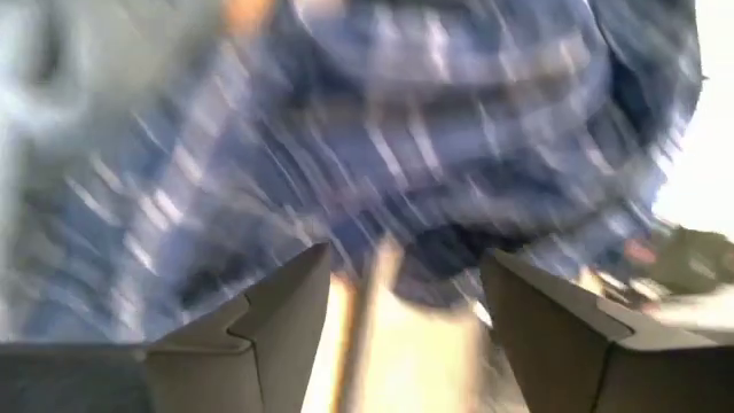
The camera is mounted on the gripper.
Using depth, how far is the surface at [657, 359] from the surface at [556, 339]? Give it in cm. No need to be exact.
2 centimeters
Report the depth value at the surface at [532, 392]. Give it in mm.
78 millimeters
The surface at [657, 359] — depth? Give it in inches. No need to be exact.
2 inches
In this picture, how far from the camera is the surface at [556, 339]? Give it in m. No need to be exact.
0.07 meters
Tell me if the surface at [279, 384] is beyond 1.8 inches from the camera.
yes
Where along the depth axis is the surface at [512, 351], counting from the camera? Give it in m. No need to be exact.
0.09 meters
